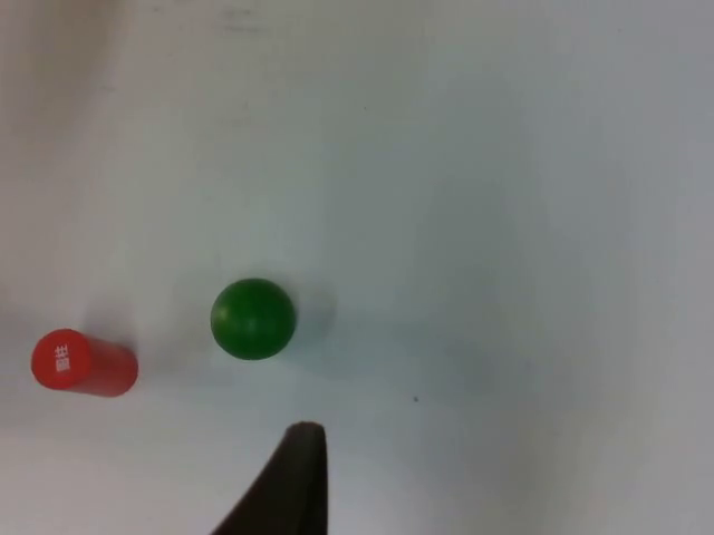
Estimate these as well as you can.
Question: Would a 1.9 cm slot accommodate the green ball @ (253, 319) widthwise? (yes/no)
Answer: no

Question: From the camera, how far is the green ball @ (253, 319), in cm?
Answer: Relative to the camera, the green ball @ (253, 319) sits at a depth of 34.2 cm.

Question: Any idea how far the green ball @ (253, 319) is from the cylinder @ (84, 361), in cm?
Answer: As the crow flies, the green ball @ (253, 319) to the cylinder @ (84, 361) is 8.1 cm.

